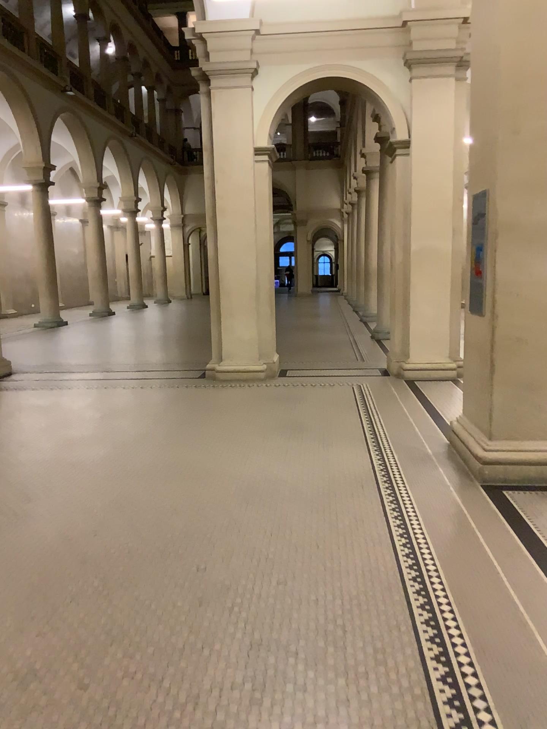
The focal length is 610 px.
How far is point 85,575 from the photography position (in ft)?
10.3

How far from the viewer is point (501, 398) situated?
4.31m

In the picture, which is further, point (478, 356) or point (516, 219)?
point (478, 356)

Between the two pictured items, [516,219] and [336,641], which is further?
[516,219]

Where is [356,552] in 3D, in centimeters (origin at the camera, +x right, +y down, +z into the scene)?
(46, 107, 332)

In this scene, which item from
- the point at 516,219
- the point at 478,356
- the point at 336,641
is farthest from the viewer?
the point at 478,356

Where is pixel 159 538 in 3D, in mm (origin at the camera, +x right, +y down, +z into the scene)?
(-659, 1062, 3535)

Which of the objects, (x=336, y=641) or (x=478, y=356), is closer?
(x=336, y=641)

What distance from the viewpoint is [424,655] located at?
243 cm

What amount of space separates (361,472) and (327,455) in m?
0.45

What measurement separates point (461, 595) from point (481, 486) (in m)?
1.48

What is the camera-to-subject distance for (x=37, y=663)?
2.43 metres

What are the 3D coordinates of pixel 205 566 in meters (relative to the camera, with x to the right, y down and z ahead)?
(-0.35, 1.11, 3.20)

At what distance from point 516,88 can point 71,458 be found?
4.25 meters

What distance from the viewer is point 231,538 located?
3.53 meters

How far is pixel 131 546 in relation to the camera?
343 cm

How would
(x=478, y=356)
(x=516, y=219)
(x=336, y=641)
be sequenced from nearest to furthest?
(x=336, y=641) → (x=516, y=219) → (x=478, y=356)

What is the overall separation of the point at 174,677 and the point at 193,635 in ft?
0.89

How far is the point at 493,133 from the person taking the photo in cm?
429

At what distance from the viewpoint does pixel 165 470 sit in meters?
4.64

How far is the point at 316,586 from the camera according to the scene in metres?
2.98

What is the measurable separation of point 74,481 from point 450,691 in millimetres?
3065

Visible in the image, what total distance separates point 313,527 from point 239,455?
1.40m
